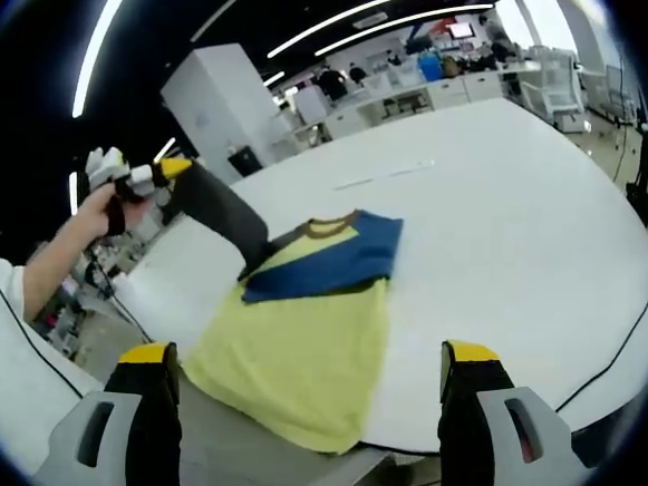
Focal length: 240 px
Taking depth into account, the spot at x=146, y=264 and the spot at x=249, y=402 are 1.413 meters apart.
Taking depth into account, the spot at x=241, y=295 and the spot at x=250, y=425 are 0.278 meters apart.
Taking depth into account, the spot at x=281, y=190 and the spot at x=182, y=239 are 0.711 meters apart.
